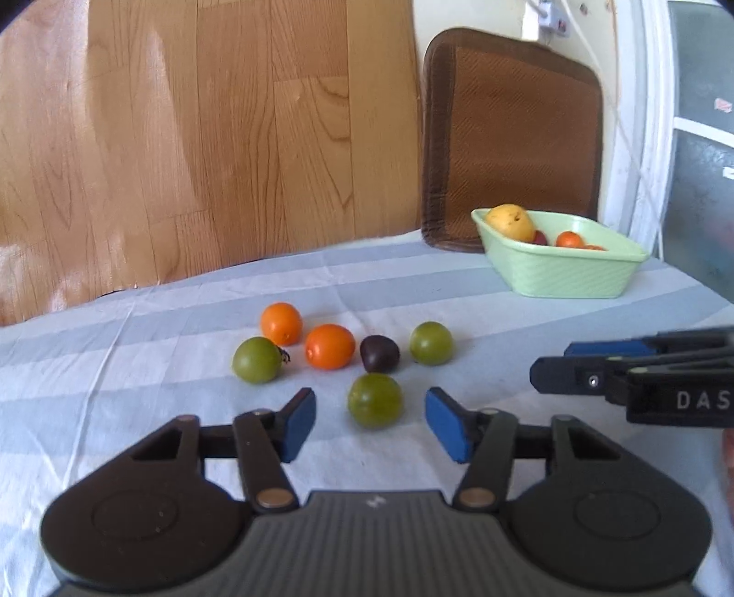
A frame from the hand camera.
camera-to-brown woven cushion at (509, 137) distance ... 42.1 centimetres
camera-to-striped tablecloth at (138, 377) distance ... 20.6 centimetres
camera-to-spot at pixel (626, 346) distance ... 15.2 centimetres
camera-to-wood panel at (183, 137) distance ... 31.7 centimetres
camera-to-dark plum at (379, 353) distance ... 20.5 centimetres
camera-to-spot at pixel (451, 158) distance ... 41.8 centimetres
